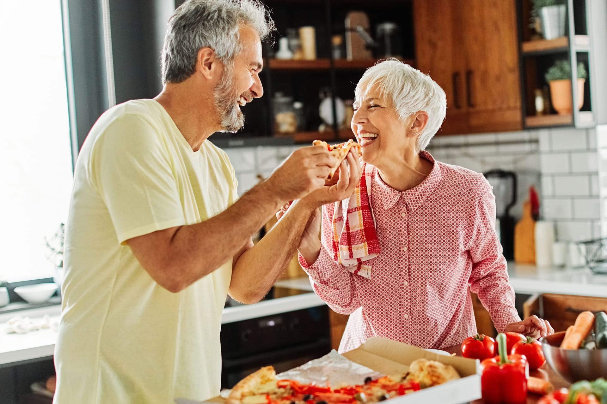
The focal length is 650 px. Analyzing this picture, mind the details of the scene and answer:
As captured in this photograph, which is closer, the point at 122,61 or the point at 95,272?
the point at 95,272

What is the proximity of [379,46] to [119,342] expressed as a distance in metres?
3.06

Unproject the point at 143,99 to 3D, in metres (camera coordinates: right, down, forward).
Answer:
(-0.36, -0.23, 1.46)

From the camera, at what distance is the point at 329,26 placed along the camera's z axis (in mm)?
3697

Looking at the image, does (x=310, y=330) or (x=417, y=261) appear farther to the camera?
(x=310, y=330)

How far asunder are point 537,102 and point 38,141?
101 inches

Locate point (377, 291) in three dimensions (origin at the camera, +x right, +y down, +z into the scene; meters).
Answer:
(0.22, 0.27, 1.95)

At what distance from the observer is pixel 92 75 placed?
3.20 meters

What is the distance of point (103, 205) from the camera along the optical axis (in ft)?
4.55

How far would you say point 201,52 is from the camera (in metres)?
1.54

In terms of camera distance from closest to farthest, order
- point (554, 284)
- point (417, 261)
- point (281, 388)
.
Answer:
point (281, 388) < point (417, 261) < point (554, 284)

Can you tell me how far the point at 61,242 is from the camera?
312cm

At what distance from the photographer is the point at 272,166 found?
154 inches

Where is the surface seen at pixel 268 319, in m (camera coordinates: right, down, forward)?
(-0.17, 0.56, 3.10)

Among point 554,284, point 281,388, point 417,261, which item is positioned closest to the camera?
point 281,388

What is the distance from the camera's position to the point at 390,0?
406cm

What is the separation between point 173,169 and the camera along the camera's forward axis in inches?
57.1

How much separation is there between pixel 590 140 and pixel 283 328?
1884mm

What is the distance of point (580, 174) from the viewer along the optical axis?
3.48m

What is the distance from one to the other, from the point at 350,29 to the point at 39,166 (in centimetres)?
194

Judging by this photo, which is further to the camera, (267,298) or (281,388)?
(267,298)

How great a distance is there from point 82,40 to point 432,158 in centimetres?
198

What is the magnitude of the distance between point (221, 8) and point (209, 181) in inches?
16.7
